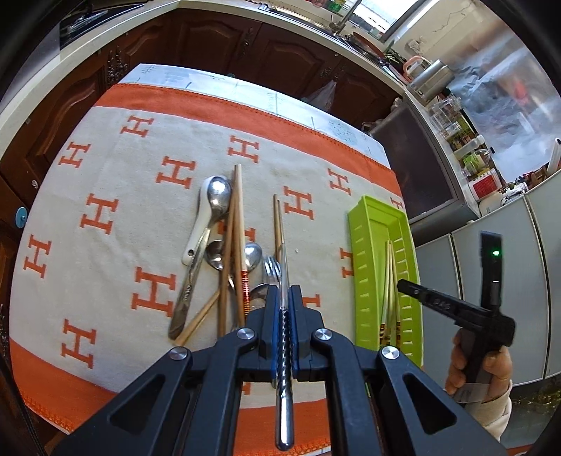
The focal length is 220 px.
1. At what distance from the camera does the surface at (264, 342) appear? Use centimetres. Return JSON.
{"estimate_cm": 7.6}
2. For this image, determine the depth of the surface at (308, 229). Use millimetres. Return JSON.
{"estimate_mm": 297}
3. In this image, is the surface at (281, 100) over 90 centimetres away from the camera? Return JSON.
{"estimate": false}
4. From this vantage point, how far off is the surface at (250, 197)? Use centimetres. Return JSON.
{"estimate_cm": 27.6}
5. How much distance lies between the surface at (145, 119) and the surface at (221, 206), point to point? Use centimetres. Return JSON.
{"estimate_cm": 20.2}
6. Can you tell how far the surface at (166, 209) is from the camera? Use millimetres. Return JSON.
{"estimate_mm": 223}
